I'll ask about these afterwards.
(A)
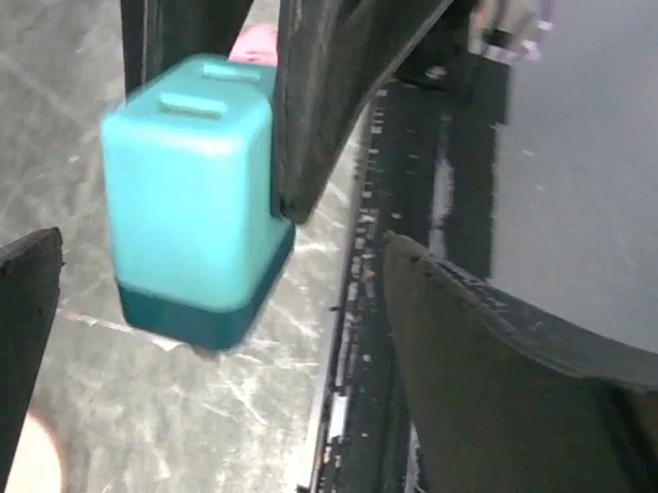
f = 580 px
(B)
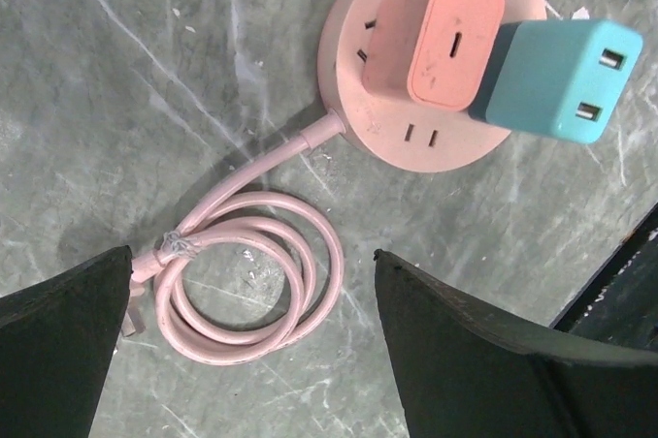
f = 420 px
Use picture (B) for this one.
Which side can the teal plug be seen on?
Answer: right
